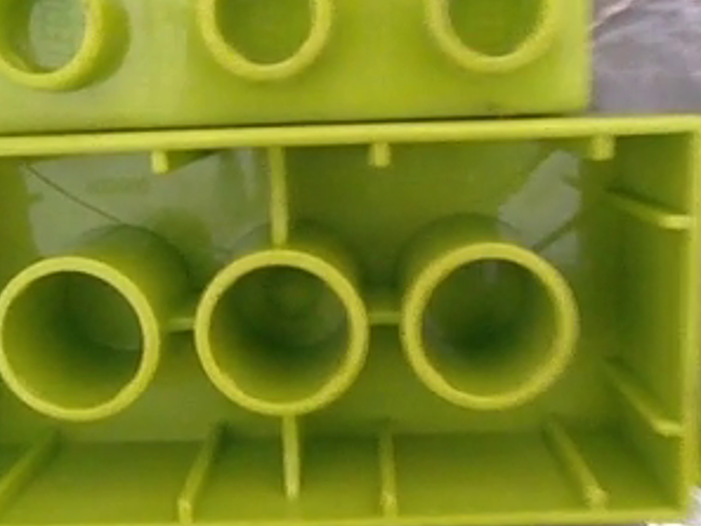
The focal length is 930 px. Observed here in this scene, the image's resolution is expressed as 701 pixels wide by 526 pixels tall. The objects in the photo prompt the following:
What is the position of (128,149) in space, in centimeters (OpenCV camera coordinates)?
(-1.6, -0.8, 6.6)

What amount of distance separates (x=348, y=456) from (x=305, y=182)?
0.082 ft

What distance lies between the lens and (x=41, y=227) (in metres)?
0.085

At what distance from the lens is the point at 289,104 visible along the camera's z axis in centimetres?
6.9

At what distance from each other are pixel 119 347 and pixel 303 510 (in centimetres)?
2.5

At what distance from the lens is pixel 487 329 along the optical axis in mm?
86

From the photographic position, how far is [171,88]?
69 millimetres

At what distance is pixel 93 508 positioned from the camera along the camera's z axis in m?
0.075

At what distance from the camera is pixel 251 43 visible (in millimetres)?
69

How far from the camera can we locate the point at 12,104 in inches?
2.74

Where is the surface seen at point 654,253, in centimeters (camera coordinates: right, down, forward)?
(2.5, -0.1, 7.5)

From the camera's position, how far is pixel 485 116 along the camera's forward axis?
0.230 ft

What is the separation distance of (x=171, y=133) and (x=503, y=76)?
0.025 metres

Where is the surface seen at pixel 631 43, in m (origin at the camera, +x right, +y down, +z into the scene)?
(0.026, -0.021, 0.088)

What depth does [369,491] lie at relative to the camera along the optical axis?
0.249ft

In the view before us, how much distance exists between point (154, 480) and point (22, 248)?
25 millimetres
